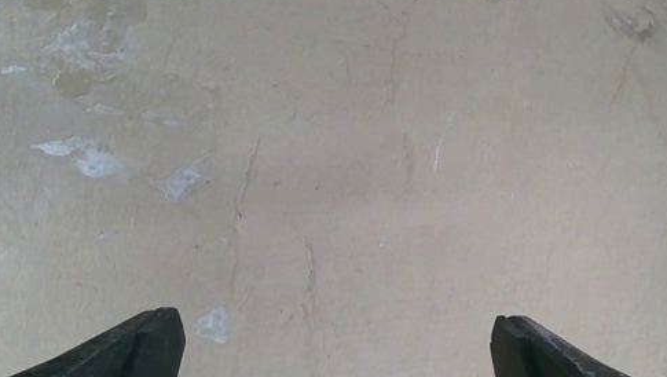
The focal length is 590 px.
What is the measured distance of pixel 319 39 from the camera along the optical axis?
0.31m

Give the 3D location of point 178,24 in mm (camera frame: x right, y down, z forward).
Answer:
(-73, -77, 288)

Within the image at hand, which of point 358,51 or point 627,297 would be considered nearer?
point 358,51

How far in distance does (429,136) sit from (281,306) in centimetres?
12.6

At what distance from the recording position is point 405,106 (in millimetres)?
331

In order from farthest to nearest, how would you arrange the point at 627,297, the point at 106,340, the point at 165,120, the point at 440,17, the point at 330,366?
the point at 627,297 → the point at 440,17 → the point at 330,366 → the point at 165,120 → the point at 106,340

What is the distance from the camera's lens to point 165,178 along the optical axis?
281mm

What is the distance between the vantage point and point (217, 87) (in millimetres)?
293

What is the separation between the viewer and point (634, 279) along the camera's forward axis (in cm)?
38.9

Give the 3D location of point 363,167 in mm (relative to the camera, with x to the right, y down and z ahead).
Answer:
(17, -11, 319)

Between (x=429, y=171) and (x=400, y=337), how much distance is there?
3.72 inches

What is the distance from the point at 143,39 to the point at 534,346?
23.4 cm

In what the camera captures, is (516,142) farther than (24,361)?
Yes

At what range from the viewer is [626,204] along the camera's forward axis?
0.39 meters

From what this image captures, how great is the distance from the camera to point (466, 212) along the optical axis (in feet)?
1.12

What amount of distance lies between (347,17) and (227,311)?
0.17 meters

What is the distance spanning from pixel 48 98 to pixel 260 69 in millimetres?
97

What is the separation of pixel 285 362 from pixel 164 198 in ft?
0.33

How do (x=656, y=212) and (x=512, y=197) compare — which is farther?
(x=656, y=212)

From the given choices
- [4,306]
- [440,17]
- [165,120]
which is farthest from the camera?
[440,17]

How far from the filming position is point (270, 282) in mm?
296

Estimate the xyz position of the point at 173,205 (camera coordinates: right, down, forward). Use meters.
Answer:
(-0.074, 0.008, 0.282)

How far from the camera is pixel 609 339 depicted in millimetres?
379
